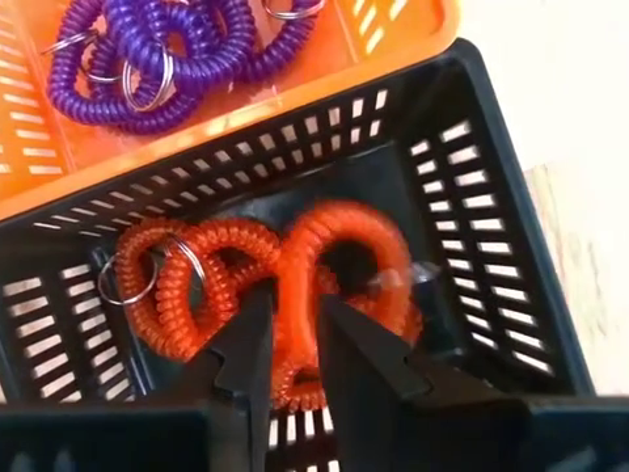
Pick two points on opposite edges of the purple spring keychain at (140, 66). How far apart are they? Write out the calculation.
Actual size: about 8.5 cm
Edge pixels: (51, 66), (285, 66)
Size in the image = 285 - 51 = 234 px
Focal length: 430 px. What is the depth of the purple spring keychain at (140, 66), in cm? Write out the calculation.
Distance from the camera = focal length * actual size / size in the image = 430 * 8.5 / 234 = 15.6 cm
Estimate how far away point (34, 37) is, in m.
0.173
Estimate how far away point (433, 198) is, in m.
0.145
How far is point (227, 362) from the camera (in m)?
0.069
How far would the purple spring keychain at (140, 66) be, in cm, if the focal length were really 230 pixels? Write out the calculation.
Distance from the camera = focal length * actual size / size in the image = 230 * 8.5 / 234 = 8.4 cm
